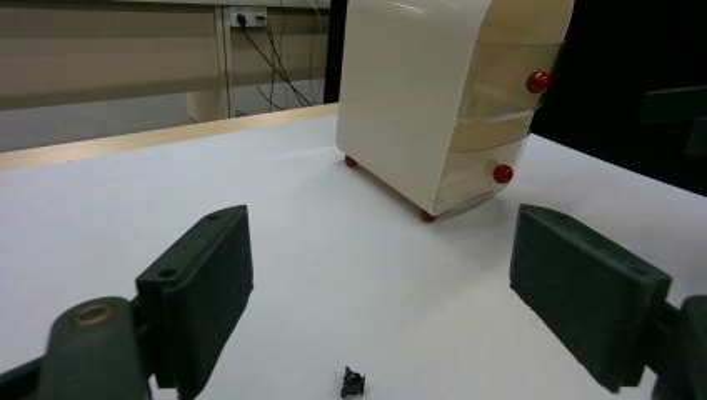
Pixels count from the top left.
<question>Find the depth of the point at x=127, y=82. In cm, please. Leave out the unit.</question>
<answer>148.8</answer>
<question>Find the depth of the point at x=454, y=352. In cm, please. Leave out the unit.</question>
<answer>23.0</answer>
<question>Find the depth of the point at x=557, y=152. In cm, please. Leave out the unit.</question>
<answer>53.5</answer>
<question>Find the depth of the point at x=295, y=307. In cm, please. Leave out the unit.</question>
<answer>24.7</answer>
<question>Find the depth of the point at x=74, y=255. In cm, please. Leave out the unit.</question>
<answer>26.3</answer>
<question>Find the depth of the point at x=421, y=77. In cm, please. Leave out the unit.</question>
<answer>29.3</answer>
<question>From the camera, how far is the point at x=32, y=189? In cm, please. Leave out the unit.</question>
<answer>32.4</answer>
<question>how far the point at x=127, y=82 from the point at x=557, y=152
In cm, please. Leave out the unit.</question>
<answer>161.8</answer>
